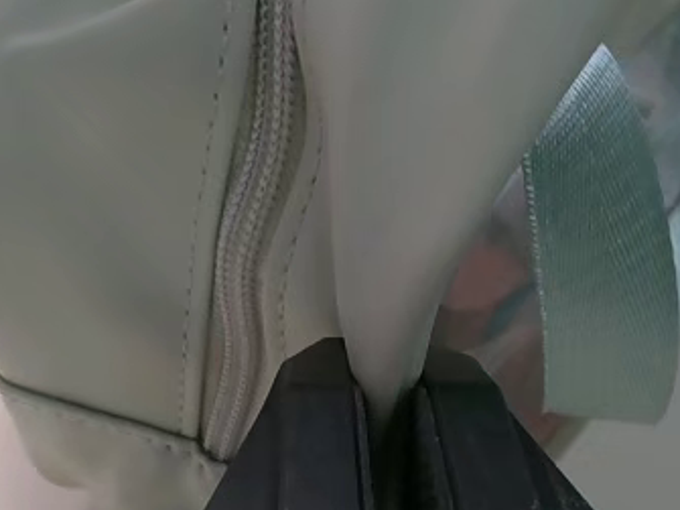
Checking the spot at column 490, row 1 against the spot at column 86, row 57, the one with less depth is the spot at column 490, row 1.
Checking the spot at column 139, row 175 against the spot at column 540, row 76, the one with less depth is the spot at column 540, row 76.
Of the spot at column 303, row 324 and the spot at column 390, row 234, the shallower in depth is the spot at column 390, row 234.
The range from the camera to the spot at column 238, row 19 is 95 millimetres.
